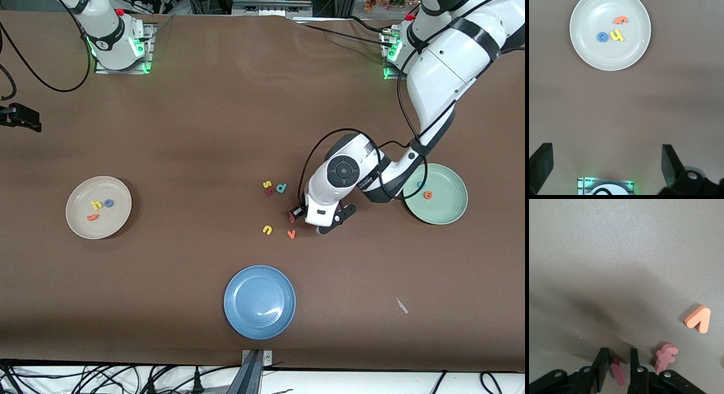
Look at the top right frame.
Query: The beige plate at pixel (590, 53) — how much sideways and how much up or down to line up? (Unit: inches)
Result: left 2.5; up 3.6
Query: What forward advance puts the fingertips level with the beige plate at pixel (590, 53)? (Unit: inches)
Result: 13.2
